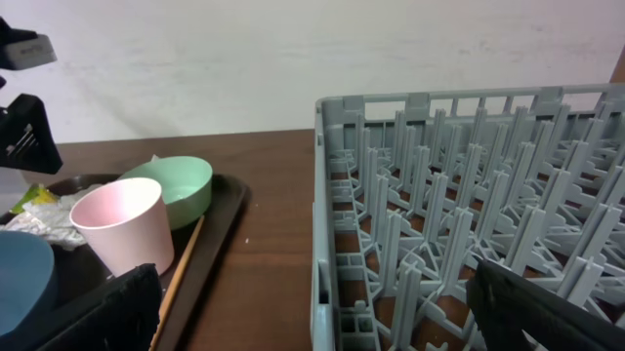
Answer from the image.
What's the horizontal offset of the blue plate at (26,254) from the tool tip in this view in centimeters? Tell me briefly. -> About 27.0 centimetres to the left.
Left or right of the gripper: the mint green bowl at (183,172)? Tell me briefly. -> left
would 7.7 centimetres of forward travel leave the gripper short of the blue plate
Return a boolean. -> true
How far off is the pink cup from whoever took this picture in centimeters? Answer in a sentence. -> It's about 26.5 centimetres away.
can u tell if the pink cup is left or right of gripper
Tell me briefly. -> From what I can see, left.
distance camera the mint green bowl
(Unit: centimeters) Tell me briefly. -> 43.4 centimetres, roughly.
